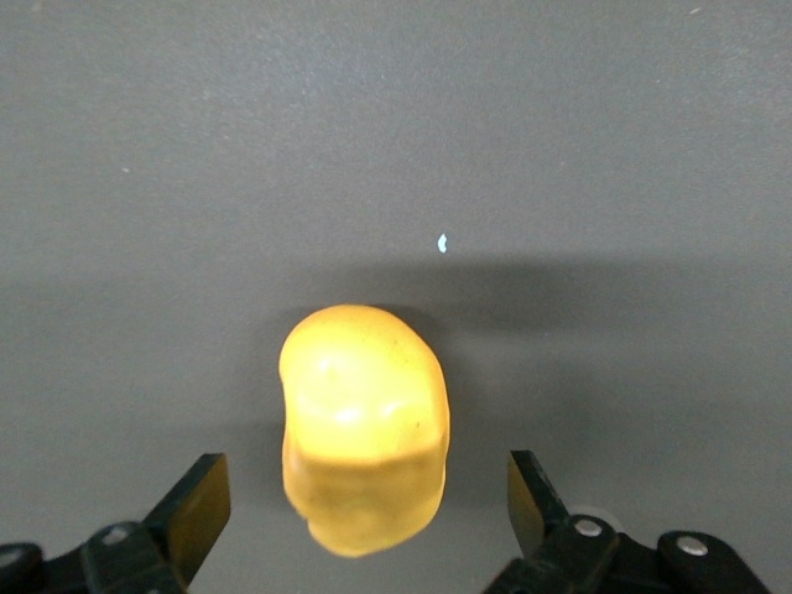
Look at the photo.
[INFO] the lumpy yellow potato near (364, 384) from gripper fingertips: 38mm
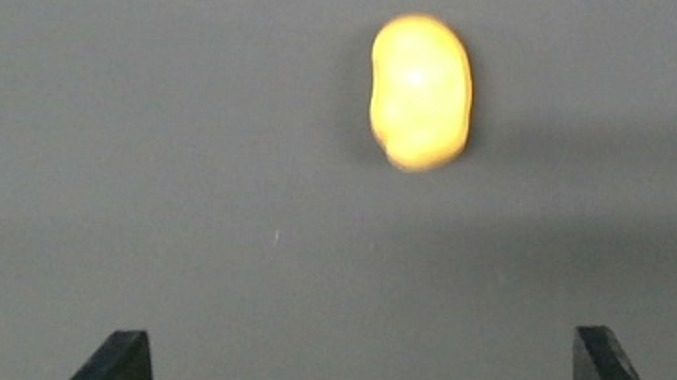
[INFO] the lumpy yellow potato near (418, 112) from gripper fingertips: 279mm
